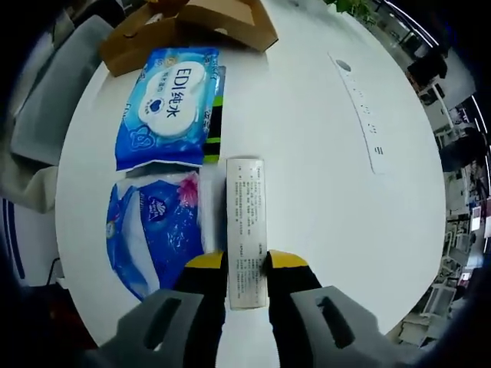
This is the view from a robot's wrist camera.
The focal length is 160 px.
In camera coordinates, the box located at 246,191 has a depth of 4.6 in.
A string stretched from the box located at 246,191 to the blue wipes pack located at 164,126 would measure 4.2 in.
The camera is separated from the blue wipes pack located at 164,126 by 5.6 in.
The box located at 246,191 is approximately 1.1 in in width.
